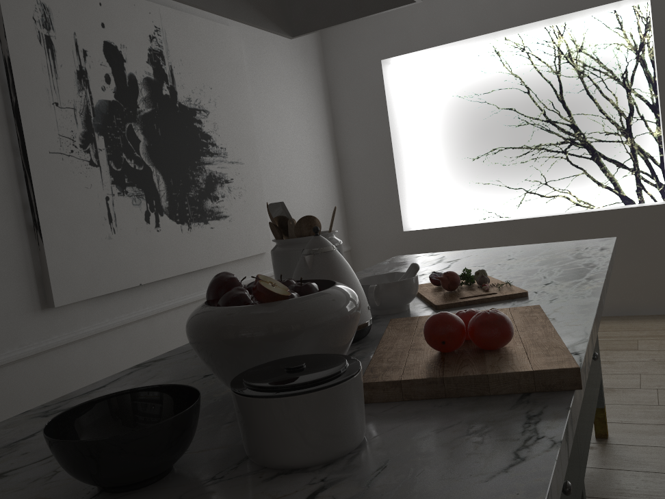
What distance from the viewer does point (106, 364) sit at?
8.36ft

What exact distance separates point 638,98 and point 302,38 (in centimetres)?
234

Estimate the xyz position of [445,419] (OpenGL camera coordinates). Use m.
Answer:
(0.14, -0.21, -0.75)

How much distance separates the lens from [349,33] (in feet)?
14.7

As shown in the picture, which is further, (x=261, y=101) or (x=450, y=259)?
(x=261, y=101)

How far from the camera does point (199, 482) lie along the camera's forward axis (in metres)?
0.67

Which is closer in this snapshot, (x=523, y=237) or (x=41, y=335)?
(x=41, y=335)

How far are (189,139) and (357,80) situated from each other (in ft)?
6.03

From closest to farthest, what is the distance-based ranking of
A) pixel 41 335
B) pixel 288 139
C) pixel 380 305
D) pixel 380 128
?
pixel 380 305 < pixel 41 335 < pixel 288 139 < pixel 380 128

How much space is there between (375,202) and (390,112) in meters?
0.68

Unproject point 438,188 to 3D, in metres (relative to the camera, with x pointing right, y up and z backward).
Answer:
(0.84, 0.48, -4.76)

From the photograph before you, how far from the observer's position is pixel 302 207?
162 inches

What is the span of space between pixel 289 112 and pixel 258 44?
1.61 ft

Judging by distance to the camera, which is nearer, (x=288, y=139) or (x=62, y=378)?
(x=62, y=378)

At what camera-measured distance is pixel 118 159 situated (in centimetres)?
265

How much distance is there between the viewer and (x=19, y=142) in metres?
2.27

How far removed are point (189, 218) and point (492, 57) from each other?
105 inches

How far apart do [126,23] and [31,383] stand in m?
1.62

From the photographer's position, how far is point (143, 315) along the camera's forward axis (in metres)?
2.74

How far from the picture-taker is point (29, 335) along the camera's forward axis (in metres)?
2.25

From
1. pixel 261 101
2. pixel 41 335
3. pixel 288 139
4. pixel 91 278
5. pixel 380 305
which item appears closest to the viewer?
pixel 380 305

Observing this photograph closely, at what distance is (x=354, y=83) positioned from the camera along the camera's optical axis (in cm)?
453

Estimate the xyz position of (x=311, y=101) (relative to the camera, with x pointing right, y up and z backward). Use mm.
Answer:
(-150, 1065, -4369)
